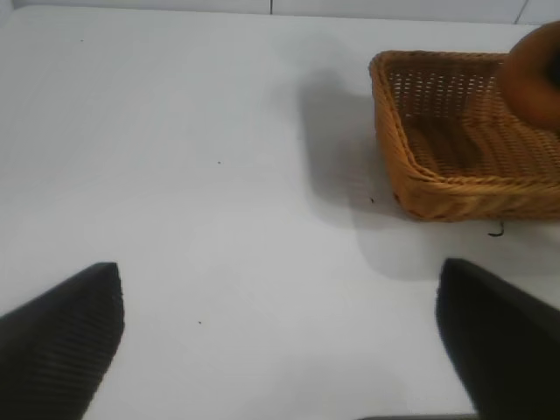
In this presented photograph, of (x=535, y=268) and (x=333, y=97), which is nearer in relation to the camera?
(x=535, y=268)

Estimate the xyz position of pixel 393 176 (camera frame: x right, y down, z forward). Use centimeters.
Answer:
(10.1, -2.1, 42.2)

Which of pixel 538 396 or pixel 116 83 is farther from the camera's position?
pixel 116 83

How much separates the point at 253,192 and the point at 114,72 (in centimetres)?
26.4

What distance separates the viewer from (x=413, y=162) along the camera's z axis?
0.380 meters

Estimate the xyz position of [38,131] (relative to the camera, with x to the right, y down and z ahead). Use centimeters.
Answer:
(-27.2, -7.3, 50.1)

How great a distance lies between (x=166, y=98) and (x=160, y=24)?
0.166 m

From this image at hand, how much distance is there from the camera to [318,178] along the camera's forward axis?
1.589 feet

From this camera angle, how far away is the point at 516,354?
89 millimetres

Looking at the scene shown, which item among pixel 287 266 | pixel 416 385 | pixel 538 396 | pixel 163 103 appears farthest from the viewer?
pixel 163 103

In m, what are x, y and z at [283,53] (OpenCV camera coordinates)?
(-0.002, -0.200, 0.627)

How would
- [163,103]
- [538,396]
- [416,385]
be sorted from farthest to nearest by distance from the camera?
[163,103], [416,385], [538,396]

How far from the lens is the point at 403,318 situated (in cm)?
38.7

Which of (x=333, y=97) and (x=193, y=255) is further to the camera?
(x=333, y=97)

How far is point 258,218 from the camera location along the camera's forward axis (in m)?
0.445

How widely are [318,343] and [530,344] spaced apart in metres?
0.298

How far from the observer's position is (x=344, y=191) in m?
0.476

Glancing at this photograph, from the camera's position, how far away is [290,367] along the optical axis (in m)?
0.354

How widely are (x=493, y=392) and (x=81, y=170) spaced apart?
456 mm

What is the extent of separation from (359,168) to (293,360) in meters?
0.226

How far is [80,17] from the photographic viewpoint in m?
0.648

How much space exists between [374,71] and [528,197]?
0.192 meters

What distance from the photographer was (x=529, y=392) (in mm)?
84
